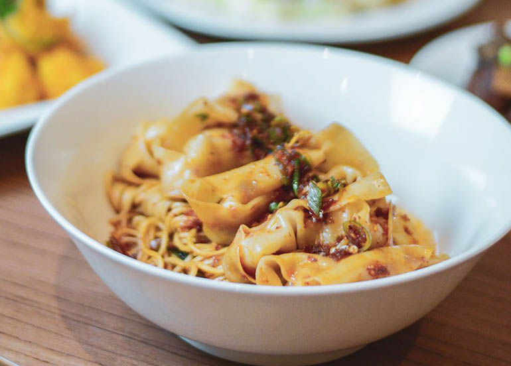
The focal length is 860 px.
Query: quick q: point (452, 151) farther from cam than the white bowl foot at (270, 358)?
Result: yes
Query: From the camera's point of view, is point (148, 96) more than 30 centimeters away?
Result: yes
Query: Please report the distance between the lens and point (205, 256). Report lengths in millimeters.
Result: 377 millimeters
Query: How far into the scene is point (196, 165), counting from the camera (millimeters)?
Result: 400 millimeters
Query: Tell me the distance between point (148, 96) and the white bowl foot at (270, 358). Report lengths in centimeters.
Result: 18.5 centimeters
